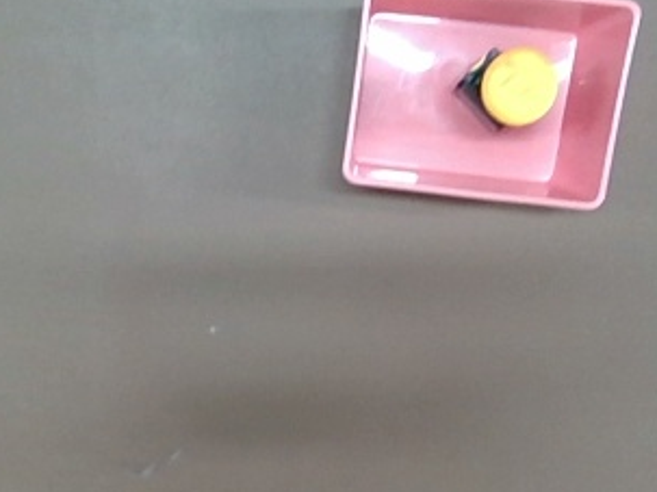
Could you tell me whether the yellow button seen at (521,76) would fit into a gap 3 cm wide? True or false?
false
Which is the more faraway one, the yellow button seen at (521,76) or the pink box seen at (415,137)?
pink box
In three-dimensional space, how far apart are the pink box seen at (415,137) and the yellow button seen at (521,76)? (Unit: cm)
10
